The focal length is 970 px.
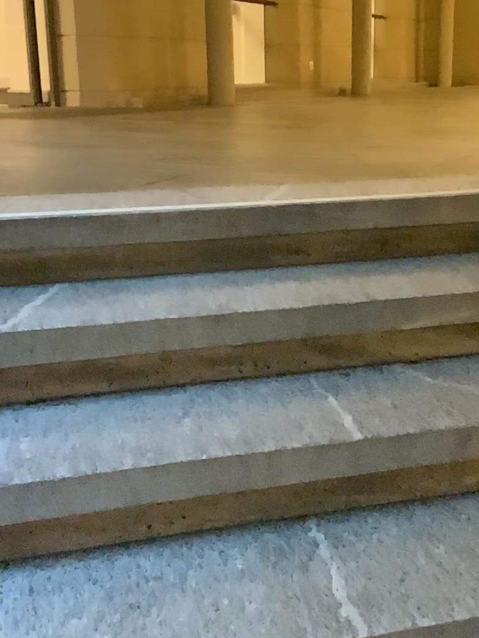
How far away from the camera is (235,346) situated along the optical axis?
6.26 feet

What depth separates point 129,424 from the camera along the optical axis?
5.64 ft

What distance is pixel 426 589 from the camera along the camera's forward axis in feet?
4.72

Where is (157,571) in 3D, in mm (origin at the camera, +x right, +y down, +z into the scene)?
(-126, 389, 1523)

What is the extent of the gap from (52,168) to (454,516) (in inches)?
64.6

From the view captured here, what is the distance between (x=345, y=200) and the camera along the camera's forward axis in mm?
2245

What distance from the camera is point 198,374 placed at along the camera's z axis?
74.6 inches

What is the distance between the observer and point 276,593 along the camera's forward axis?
1.45 meters

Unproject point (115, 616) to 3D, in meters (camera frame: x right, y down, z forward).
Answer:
(-0.17, 0.42, 1.40)

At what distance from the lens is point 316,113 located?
487 centimetres

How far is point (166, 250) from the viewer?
7.06 feet

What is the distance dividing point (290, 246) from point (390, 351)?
1.27ft

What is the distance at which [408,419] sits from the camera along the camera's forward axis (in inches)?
66.6

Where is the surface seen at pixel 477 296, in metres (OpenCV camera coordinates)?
(0.50, -0.05, 2.01)
